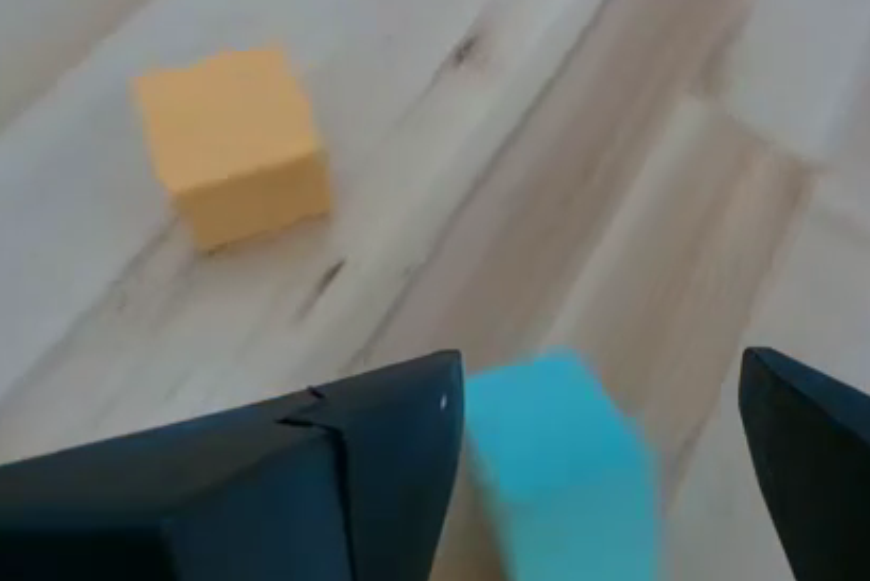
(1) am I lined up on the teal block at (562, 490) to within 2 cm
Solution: No
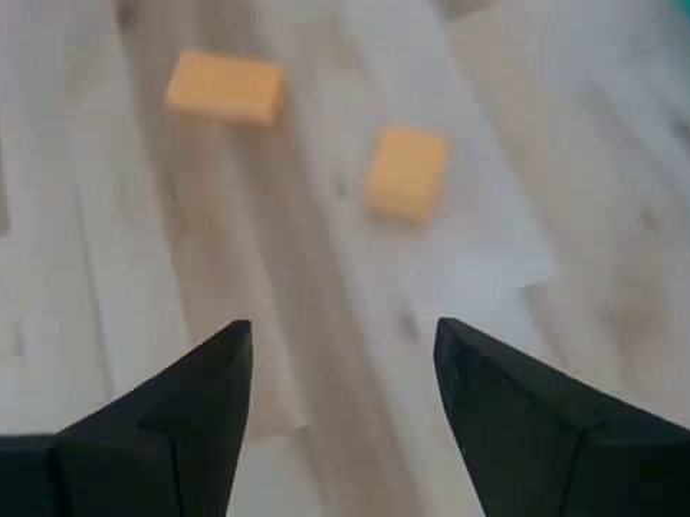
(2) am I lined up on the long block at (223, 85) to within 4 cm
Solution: No
